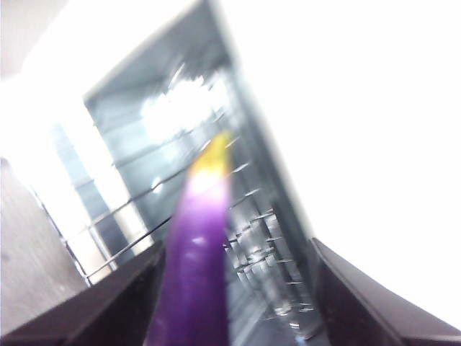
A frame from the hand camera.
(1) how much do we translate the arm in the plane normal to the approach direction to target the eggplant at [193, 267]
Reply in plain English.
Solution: 2.4 cm to the left and 4.0 cm down, then it's aligned.
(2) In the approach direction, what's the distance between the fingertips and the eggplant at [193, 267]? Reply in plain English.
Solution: Close to 4.2 cm.
